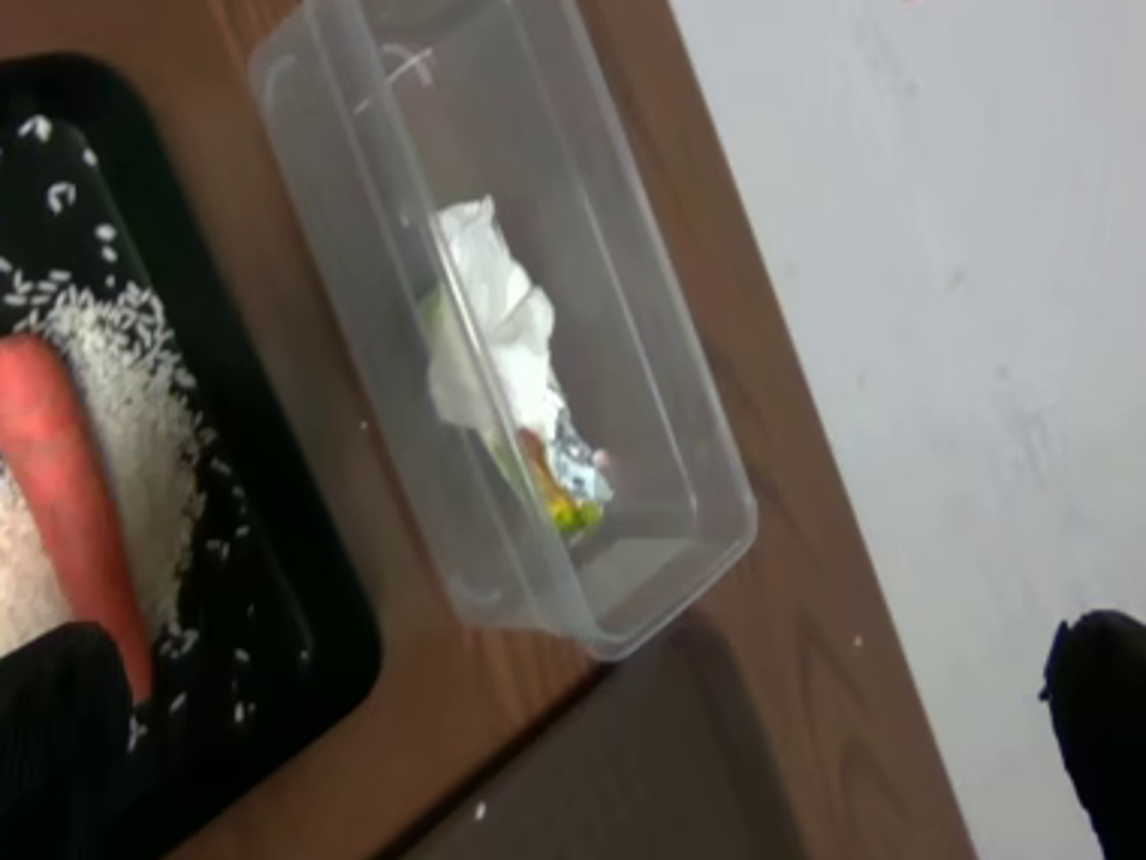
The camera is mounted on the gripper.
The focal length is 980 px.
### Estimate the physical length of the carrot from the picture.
around 13.6 cm

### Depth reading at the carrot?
around 33.4 cm

